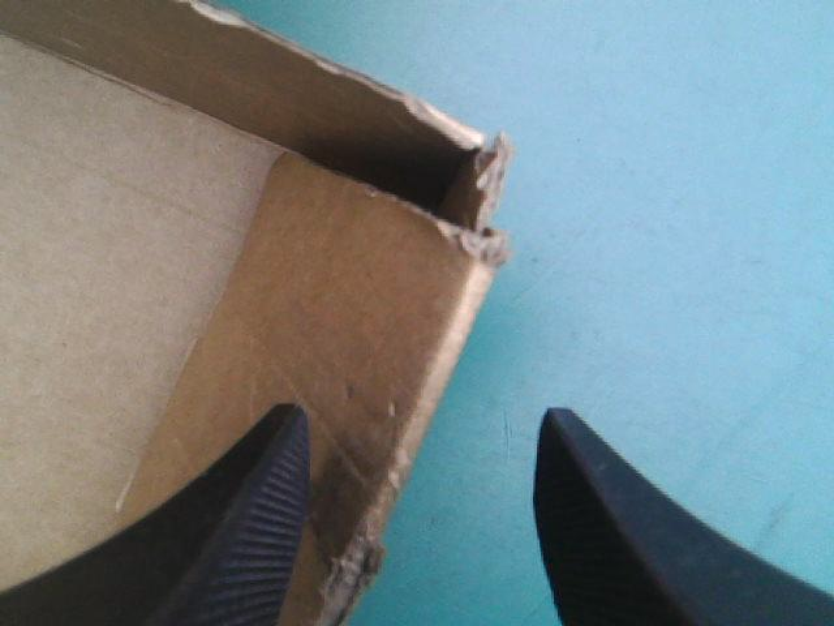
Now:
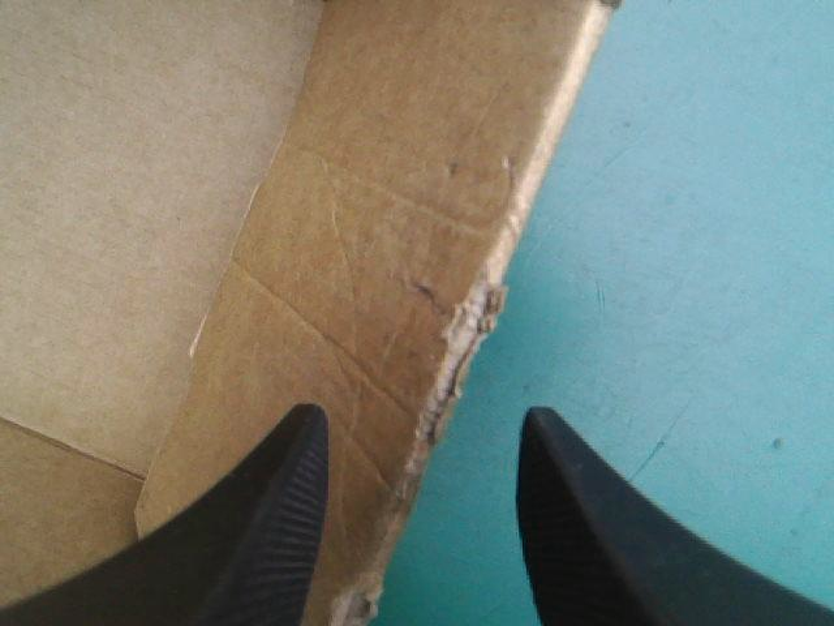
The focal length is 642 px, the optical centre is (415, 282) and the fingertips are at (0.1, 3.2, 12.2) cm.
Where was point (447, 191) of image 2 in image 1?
[343, 415]
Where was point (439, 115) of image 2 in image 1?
[346, 327]
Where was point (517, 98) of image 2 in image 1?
[407, 341]
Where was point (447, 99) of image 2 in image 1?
[353, 313]
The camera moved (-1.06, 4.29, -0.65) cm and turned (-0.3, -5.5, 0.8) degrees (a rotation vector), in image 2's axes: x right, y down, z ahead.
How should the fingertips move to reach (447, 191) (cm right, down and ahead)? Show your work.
Match in image 1: (343, 415)
Lens distortion: small
Without the rotation = (343, 415) rotated by (0.3, 5.5, -0.8) degrees = (407, 411)
Parallax in y = 411 - 191 = 220 px
Pixels from centre = 411 - 282 = 129 px
Depth = (focal length * move down - pixels from centre * move ahead) / parallax = (642 * 4.29 - 129 * (-0.65)) / 220 = (2754.18 - (-83.85)) / 220 = 2838.03 / 220 = 12.9 cm
Right of the camera = (x - centre x) * depth / focal length = (447 - 415) * 12.9 / 642 = 0.6 cm
Down from the camera = (y - centre y) * depth / focal length = (191 - 282) * 12.9 / 642 = -1.8 cm
Offset = (right, down, depth) - fingertips = (0.6, -1.8, 12.9) - (0.1, 3.2, 12.2) = (0.5, -5.0, 0.7) cm
Is that point where the fingertips would close? no
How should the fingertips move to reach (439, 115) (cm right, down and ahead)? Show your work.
Match in image 1: (346, 327)
Lens distortion: small
Without the rotation = (346, 327) rotated by (0.3, 5.5, -0.8) degrees = (409, 324)
Parallax in y = 324 - 115 = 209 px
Pixels from centre = 324 - 282 = 42 px
Depth = (focal length * move down - pixels from centre * move ahead) / parallax = (642 * 4.29 - 42 * (-0.65)) / 209 = (2754.18 - (-27.3)) / 209 = 2781.48 / 209 = 13.3 cm
Right of the camera = (x - centre x) * depth / focal length = (439 - 415) * 13.3 / 642 = 0.5 cm
Down from the camera = (y - centre y) * depth / focal length = (115 - 282) * 13.3 / 642 = -3.5 cm
Offset = (right, down, depth) - fingertips = (0.5, -3.5, 13.3) - (0.1, 3.2, 12.2) = (0.4, -6.7, 1.1) cm
Is that point where the fingertips would close? no
